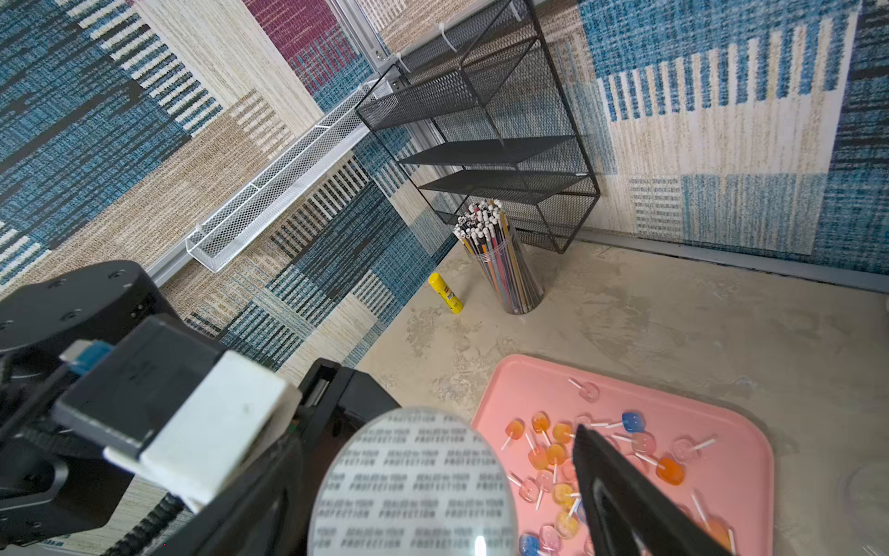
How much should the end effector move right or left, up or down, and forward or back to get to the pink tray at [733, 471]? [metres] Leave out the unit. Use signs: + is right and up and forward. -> (0.281, -0.203, 0.129)
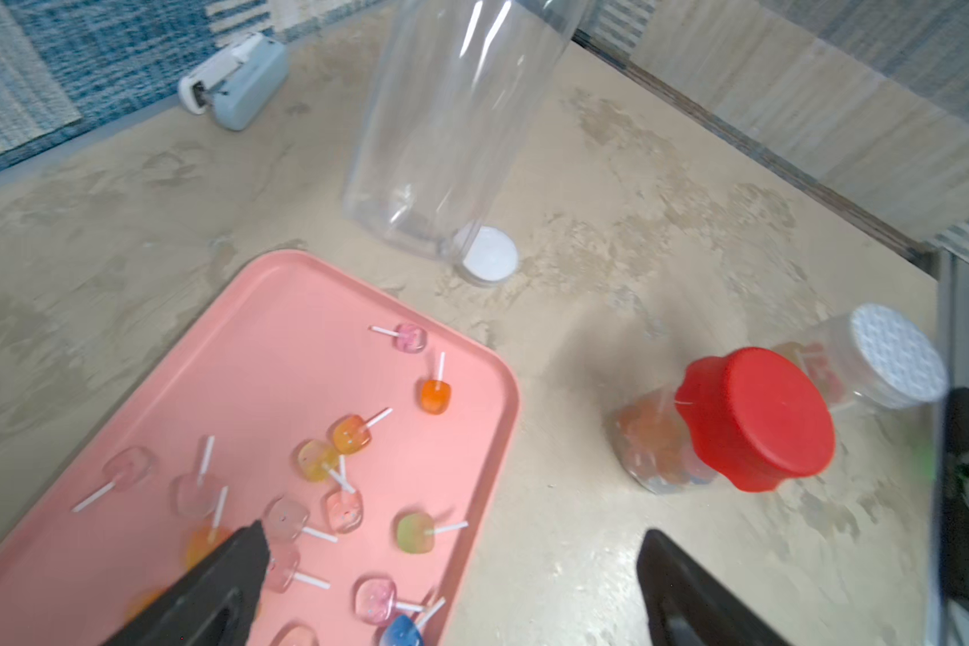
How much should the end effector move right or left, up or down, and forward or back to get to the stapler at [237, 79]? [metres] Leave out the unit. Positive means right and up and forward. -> (-0.189, 0.121, 0.333)
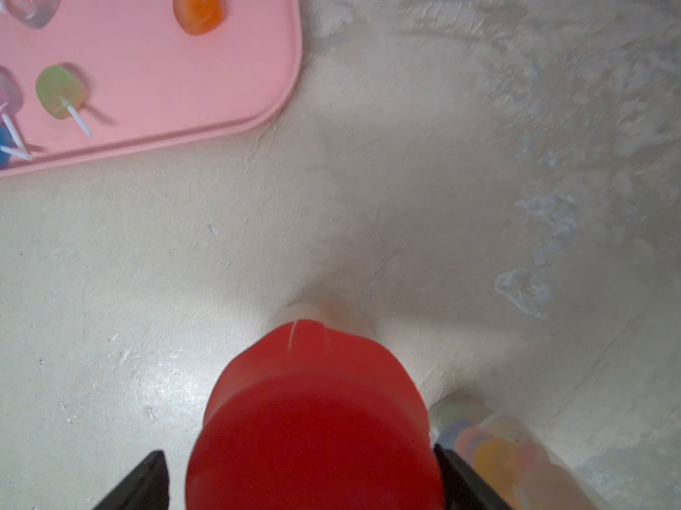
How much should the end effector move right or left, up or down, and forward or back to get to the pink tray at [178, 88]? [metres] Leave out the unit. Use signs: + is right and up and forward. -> (-0.065, 0.099, 0.130)
